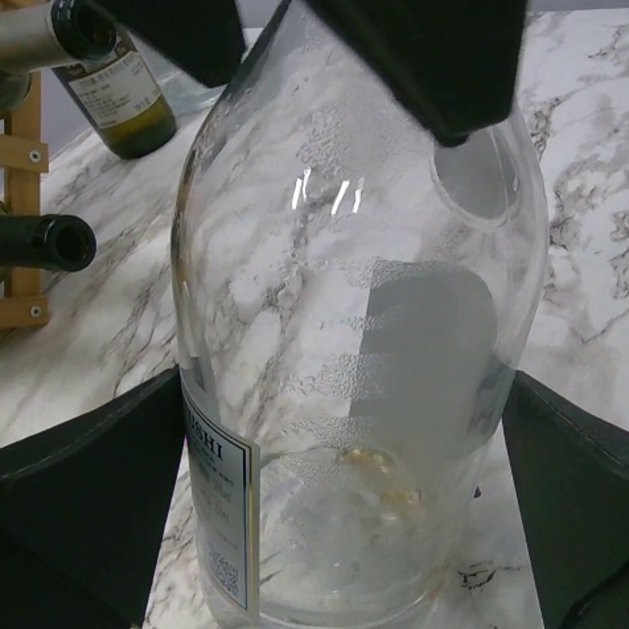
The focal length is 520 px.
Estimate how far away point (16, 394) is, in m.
0.32
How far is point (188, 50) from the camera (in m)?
0.12
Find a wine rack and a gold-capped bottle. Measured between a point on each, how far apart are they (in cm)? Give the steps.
Wine rack: at (16, 149), depth ≈ 33.5 cm
Gold-capped bottle: at (116, 93), depth ≈ 46.1 cm
Difference across the image ≈ 9.2 cm
Depth difference = 46.1 - 33.5 = 12.6 cm
Distance = sqrt(difference across the image^2 + depth difference^2) = sqrt(9.2^2 + 12.6^2) = 15.6 cm
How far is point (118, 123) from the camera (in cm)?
47.9
